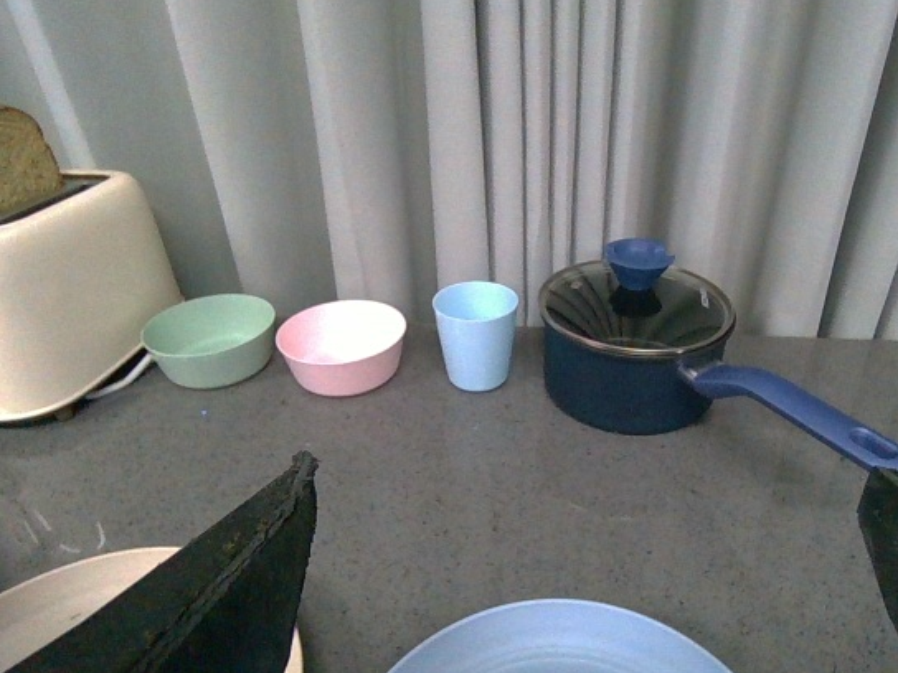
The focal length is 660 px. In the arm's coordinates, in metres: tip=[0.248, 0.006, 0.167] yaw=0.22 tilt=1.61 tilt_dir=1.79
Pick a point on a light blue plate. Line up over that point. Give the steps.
Light blue plate: pixel (562, 667)
Spot straight below the gripper: below the image
Gap right in the image ≈ 0.003 m
Gap up in the image ≈ 0.157 m
Image right, in the arm's axes = (cos(yaw), sin(yaw)) = (cos(0.22), sin(0.22)) = (0.976, 0.218)
Image up, in the arm's axes = (-sin(yaw), cos(yaw)) = (-0.218, 0.976)
Move = gap right × image right + gap up × image up = 0.003 × (0.976, 0.218) + 0.157 × (-0.218, 0.976) = (-0.031, 0.154) m
New position = tip + move = (0.248, 0.006) + (-0.031, 0.154) = (0.217, 0.160) m
Distance to move = √((-0.031)² + 0.154²) = 0.157 m
Lined up before moving (within 0.02 m)? 0.157 ≥ 0.02, so no
